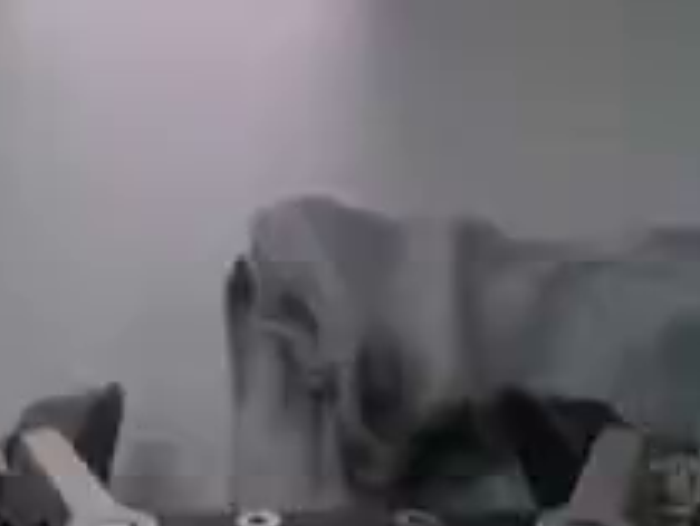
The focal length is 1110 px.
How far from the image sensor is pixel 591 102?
43.1 cm

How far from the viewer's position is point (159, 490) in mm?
213

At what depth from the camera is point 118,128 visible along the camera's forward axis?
392mm

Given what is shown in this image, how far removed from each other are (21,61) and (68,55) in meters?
0.021

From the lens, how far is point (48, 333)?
27.4cm

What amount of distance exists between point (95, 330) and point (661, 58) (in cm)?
30.1

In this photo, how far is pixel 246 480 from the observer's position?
0.694ft

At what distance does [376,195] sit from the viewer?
1.138 feet

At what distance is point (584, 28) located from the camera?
0.517 metres

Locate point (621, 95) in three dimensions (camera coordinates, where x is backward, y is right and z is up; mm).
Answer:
(-435, 104, 66)

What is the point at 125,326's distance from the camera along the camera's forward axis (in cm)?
27.7

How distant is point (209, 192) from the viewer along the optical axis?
347mm

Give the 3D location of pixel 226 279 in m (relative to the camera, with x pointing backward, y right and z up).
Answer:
(-0.300, -0.034, -0.004)

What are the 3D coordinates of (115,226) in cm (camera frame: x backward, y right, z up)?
(-32.6, -7.1, 1.1)
